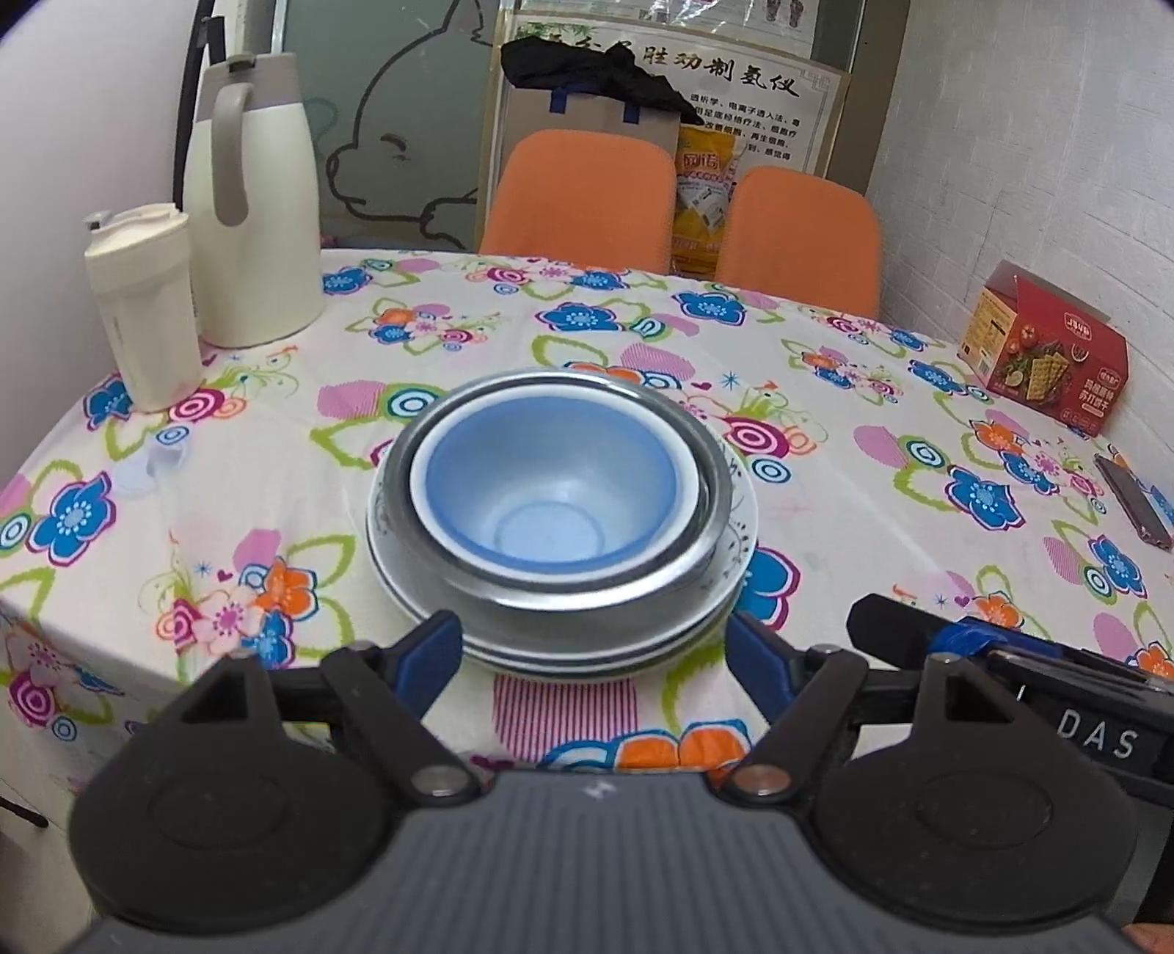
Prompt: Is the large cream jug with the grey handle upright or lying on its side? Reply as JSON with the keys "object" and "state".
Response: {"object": "large cream jug", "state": "upright"}

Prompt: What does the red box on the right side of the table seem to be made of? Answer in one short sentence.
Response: It seems to be made of thin printed cardboard.

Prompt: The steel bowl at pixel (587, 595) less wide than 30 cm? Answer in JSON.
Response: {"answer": true}

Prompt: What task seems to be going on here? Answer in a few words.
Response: Stacking or unstacking bowls and plates

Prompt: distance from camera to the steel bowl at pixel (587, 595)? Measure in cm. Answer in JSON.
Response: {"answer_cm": 18.1}

